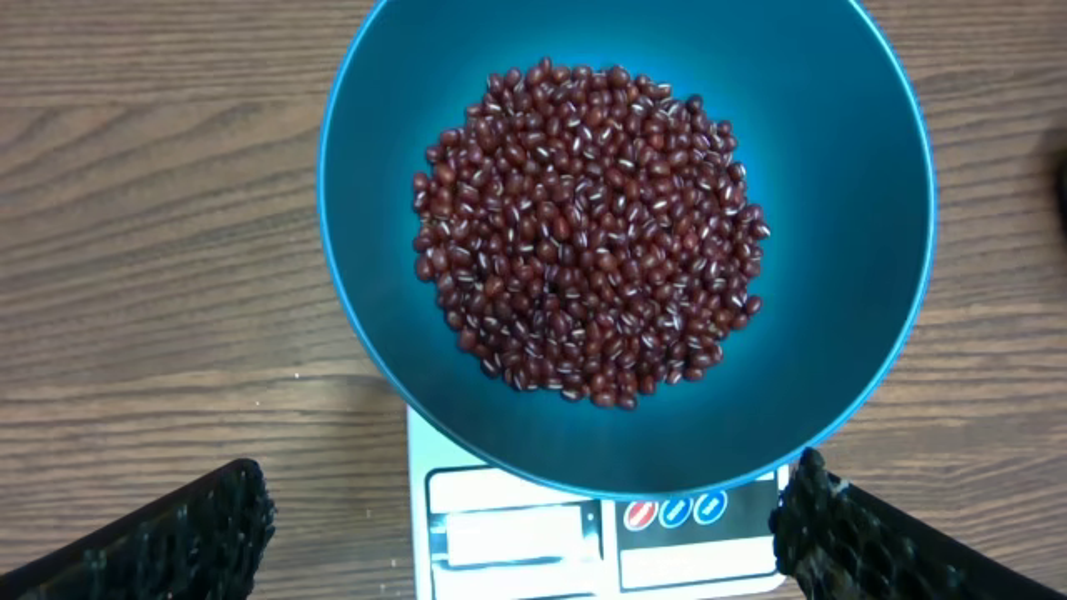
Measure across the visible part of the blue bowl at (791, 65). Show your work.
Actual size ~ 16.2 cm
Opposite edges: (325, 249), (932, 249)
Size in the image = 932 - 325 = 607 px
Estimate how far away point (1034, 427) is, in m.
0.26
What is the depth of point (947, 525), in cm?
24.6
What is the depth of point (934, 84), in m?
0.27
